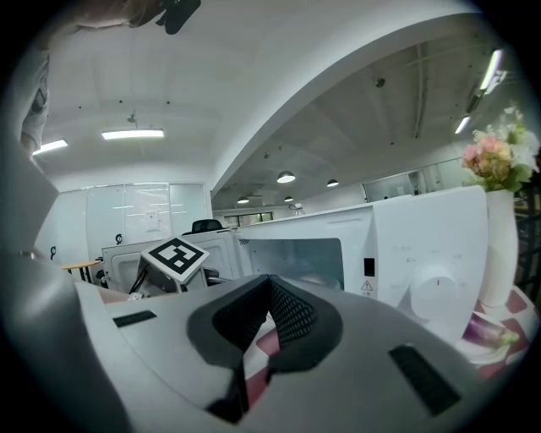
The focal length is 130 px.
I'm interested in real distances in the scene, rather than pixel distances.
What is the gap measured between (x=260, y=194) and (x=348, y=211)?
5675 mm

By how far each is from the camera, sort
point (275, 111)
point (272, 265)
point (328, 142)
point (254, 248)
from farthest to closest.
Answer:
point (328, 142), point (275, 111), point (272, 265), point (254, 248)

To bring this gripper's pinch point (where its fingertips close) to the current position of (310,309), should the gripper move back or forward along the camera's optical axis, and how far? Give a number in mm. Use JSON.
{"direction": "back", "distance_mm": 46}

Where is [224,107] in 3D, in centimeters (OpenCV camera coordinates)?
(-98.9, -222.0, 208.7)

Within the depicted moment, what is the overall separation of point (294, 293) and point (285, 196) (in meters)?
5.936

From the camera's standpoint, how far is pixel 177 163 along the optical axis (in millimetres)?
2698

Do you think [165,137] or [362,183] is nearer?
[165,137]

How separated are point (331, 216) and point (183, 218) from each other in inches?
135.84

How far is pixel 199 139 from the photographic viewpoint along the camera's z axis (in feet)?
9.189

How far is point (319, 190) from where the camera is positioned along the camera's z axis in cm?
549.4

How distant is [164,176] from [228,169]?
6.008ft

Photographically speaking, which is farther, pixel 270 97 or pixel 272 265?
pixel 270 97

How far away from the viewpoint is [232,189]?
16.791 ft

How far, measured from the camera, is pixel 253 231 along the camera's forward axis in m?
0.285

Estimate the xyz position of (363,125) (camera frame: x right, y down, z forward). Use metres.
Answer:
(2.425, -2.372, 2.530)

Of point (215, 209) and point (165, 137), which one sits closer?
point (165, 137)

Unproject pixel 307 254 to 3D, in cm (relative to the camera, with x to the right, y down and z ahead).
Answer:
(14.0, 15.9, 48.7)

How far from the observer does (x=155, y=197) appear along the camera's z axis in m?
2.384

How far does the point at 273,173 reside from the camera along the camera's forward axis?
4.950 metres

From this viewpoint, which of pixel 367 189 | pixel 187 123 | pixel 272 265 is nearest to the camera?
pixel 272 265

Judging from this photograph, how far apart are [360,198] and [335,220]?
561.5 cm

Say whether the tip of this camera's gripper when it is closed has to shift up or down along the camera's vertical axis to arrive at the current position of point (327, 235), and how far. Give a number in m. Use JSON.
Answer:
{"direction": "up", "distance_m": 0.027}

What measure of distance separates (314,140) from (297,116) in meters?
1.103

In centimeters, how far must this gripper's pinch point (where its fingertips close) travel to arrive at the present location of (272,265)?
35.4

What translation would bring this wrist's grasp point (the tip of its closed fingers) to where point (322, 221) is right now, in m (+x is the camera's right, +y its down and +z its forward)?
(0.072, -0.044, 0.051)

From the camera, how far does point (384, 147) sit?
129.44 inches

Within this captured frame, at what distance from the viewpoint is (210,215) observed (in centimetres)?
314.8
